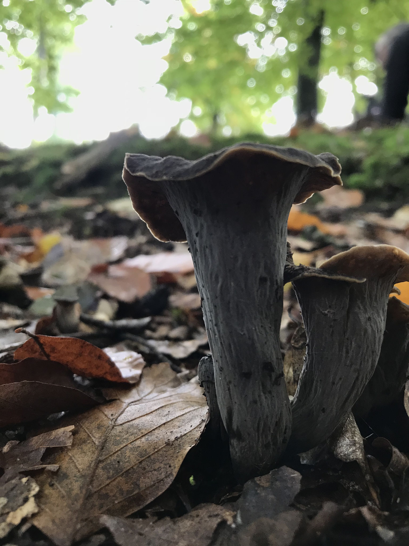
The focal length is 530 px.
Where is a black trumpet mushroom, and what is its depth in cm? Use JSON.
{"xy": [237, 271], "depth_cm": 13.8}
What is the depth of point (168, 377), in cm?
18.6
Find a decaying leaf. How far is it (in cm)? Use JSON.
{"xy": [73, 356], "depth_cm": 16.9}
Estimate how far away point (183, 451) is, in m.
0.145
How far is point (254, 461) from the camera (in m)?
0.143
